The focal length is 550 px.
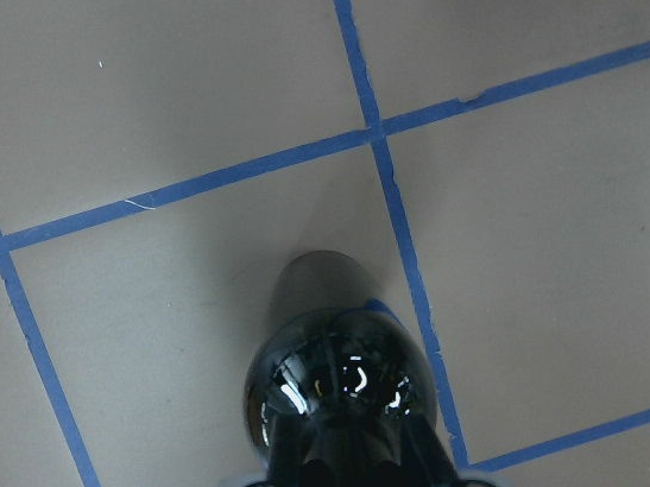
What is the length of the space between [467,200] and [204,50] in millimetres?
185

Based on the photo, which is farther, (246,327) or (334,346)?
(246,327)

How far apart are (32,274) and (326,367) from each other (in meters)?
0.234

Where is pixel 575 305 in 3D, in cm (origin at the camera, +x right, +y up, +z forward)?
(16.5, -4.1, 36.8)

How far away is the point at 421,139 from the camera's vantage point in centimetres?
34.3

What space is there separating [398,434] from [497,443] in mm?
241

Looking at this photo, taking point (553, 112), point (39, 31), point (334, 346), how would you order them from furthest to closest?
1. point (553, 112)
2. point (39, 31)
3. point (334, 346)

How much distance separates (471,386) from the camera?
0.371m

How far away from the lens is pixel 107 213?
33.4 centimetres

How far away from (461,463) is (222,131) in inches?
10.72

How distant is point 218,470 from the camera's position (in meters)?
0.365

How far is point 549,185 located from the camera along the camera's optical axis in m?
0.355

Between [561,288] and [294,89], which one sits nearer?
[294,89]

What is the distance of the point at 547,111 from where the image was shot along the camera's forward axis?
0.347 metres

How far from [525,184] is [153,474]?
1.009 feet

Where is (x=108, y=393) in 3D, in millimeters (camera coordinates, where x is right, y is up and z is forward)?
(-140, -97, 351)

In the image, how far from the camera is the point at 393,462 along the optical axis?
14.7cm

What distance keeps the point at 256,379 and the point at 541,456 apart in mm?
268

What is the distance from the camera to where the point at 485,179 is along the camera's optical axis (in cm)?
35.1

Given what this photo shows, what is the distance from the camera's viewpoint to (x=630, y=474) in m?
0.391

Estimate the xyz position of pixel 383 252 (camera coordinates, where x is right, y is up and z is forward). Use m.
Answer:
(0.037, -0.006, 0.352)

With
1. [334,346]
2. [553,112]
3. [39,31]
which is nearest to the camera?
[334,346]

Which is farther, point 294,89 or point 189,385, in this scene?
point 189,385
